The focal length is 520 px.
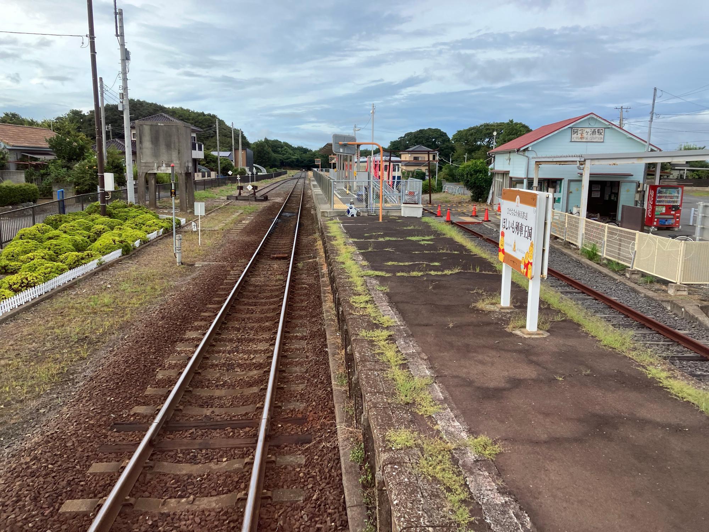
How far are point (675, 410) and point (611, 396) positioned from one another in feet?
1.79

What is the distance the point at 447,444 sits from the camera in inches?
165

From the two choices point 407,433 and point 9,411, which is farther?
point 9,411

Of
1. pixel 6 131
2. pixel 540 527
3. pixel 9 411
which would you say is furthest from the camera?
pixel 6 131

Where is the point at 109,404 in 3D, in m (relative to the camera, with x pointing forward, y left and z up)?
(5.91, 2.79, -1.58)

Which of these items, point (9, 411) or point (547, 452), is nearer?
point (547, 452)

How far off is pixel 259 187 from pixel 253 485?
5493cm

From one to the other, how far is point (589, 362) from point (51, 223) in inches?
695

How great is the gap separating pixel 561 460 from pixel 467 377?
1.66m

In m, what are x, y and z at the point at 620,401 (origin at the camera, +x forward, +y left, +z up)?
(5.03, -2.58, -1.32)

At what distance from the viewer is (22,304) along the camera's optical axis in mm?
9562

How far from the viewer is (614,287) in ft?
36.1

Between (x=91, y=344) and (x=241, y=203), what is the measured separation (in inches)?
1097

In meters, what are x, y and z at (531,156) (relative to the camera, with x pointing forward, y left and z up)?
(27.53, -9.40, 5.82)

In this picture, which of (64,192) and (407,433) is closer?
(407,433)

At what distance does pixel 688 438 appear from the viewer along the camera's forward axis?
4.36 meters

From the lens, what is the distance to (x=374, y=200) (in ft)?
96.7

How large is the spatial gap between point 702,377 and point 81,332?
8.76m

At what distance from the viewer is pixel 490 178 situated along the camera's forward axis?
35.3m

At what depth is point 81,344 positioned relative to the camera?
25.3ft

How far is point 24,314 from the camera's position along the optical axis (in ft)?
30.3

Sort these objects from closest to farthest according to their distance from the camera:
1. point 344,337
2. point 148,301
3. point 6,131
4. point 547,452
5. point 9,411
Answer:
point 547,452 → point 9,411 → point 344,337 → point 148,301 → point 6,131

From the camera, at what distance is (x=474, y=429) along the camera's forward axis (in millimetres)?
4473
